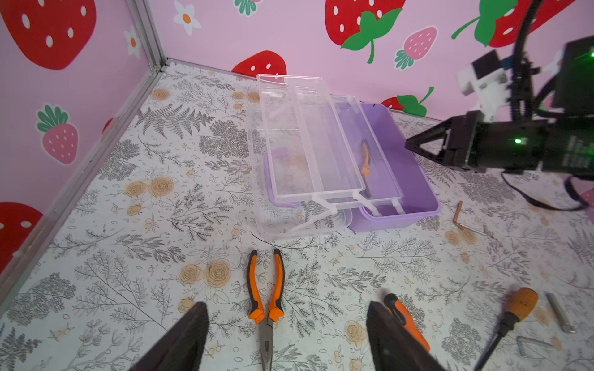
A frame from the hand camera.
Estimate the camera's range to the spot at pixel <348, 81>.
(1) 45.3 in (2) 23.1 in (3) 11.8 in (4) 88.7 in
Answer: (2) 23.1 in
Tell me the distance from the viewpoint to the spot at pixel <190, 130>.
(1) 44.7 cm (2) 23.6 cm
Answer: (1) 44.7 cm
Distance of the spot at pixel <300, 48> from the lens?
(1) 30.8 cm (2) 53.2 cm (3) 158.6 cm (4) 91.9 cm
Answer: (2) 53.2 cm
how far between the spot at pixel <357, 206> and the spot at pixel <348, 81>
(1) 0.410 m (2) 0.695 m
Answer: (1) 0.410 m
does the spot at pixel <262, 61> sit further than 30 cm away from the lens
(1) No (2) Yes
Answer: (2) Yes
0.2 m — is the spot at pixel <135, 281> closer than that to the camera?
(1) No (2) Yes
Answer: (1) No
